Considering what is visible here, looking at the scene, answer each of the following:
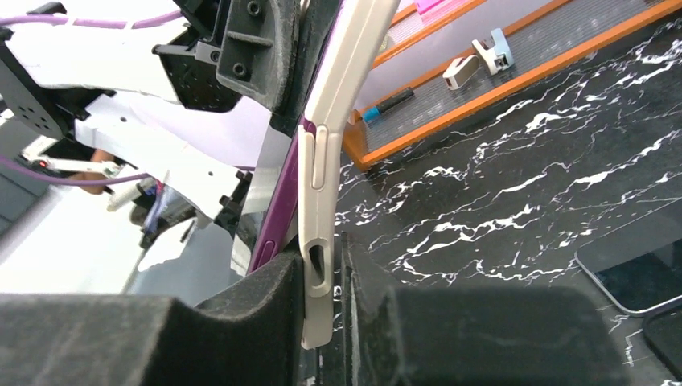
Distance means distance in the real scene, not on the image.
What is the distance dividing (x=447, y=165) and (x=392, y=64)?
0.927 feet

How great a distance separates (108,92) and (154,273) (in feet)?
1.74

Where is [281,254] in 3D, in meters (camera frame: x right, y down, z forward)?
(-0.020, 0.019, 0.113)

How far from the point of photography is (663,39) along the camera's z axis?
0.43 meters

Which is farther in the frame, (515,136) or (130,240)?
(130,240)

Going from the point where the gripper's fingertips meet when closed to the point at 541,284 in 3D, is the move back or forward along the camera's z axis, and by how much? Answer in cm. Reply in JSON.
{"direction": "forward", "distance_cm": 16.6}

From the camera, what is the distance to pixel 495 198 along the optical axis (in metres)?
0.41

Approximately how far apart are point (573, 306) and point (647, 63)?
545 mm

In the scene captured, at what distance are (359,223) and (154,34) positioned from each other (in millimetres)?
338

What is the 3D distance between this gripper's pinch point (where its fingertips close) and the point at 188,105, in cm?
23.2

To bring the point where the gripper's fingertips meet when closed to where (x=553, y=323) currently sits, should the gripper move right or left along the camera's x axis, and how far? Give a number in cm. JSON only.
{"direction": "right", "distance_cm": 2.7}

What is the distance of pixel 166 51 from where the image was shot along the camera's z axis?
28.5 cm

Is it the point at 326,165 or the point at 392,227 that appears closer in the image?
the point at 326,165

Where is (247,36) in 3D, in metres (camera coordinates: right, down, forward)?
(-0.044, -0.074, 0.161)

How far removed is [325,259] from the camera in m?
0.12

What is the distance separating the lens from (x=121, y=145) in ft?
1.37

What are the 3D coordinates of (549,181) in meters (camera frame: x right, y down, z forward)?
(0.230, -0.017, 0.382)

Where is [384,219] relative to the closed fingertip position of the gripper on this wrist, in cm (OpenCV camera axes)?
(6.8, 1.5, 34.4)

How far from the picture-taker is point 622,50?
45.4 centimetres

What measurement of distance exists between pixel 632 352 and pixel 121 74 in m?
0.48

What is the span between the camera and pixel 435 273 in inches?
15.18

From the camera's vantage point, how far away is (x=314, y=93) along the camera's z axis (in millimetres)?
91

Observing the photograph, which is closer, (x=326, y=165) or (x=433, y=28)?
(x=326, y=165)

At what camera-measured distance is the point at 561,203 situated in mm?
356

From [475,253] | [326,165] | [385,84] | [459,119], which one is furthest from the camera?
[385,84]

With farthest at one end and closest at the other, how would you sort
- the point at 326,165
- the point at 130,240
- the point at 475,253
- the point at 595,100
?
the point at 130,240 > the point at 595,100 > the point at 475,253 > the point at 326,165

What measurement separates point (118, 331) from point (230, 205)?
0.44 metres
